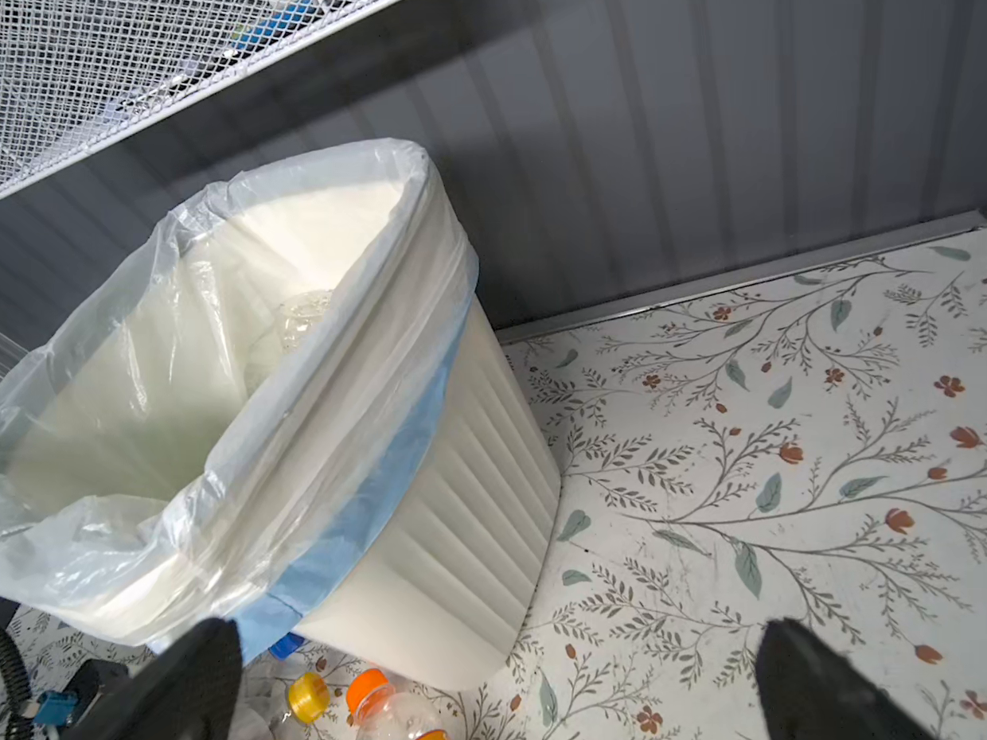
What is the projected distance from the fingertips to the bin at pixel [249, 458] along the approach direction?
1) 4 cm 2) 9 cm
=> 2
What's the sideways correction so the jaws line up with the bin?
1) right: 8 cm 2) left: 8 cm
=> 2
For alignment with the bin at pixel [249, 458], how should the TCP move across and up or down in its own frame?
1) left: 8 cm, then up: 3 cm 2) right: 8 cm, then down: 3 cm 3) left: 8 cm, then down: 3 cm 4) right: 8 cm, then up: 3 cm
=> 3
